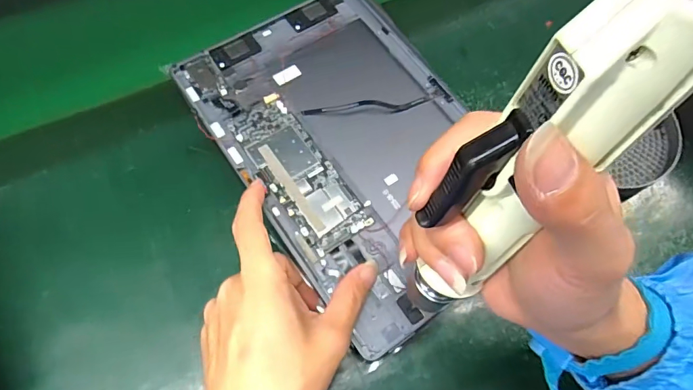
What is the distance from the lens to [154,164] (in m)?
0.327

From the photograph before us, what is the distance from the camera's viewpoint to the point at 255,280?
0.741 feet

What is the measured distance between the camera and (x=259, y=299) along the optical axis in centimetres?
22.1

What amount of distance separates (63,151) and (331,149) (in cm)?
20.2

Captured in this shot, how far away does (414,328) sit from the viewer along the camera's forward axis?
0.852ft

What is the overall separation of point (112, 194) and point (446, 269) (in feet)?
0.836

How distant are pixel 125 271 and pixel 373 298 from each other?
0.563ft

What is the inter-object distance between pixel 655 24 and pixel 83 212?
0.332 m

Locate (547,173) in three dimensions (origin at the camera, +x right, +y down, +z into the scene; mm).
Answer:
(52, -5, 116)

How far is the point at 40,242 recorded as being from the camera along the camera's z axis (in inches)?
11.49

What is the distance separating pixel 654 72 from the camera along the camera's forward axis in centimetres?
10.5

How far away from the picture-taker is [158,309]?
0.289 meters

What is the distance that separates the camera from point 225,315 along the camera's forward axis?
0.228 meters

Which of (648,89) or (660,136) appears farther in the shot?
(660,136)

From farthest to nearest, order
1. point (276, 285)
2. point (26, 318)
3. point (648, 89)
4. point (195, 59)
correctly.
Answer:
point (195, 59) → point (26, 318) → point (276, 285) → point (648, 89)

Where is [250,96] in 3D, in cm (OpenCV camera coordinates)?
(-7.2, -7.3, 32.4)

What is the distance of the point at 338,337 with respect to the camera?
0.229 m

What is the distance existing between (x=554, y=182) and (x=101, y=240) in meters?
0.295

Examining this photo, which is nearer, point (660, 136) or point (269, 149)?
point (269, 149)

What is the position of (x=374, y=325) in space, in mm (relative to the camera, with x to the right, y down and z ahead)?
(16, 79, 261)

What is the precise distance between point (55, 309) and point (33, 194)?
8.5 centimetres

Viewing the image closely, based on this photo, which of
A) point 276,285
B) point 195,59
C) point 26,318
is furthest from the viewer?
point 195,59

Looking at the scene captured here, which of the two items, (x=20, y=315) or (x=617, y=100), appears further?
(x=20, y=315)
